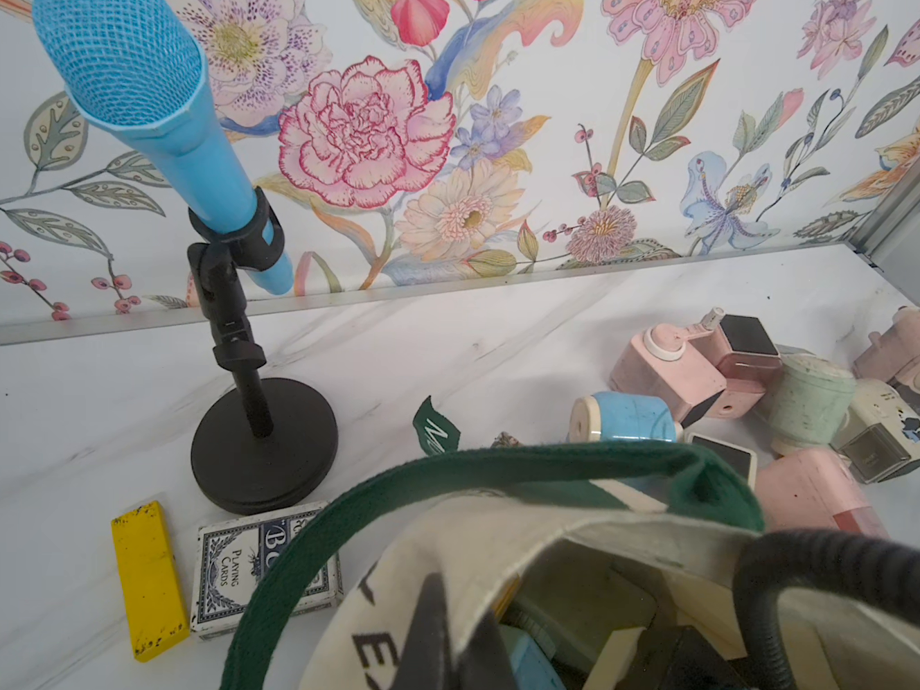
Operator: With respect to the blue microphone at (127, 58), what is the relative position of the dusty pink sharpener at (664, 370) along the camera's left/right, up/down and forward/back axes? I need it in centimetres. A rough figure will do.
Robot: 28 centimeters right, 11 centimeters down, 24 centimeters forward
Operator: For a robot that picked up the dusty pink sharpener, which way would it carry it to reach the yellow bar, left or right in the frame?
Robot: left
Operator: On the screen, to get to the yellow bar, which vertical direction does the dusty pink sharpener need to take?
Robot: down
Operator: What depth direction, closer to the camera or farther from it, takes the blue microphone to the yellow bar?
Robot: farther
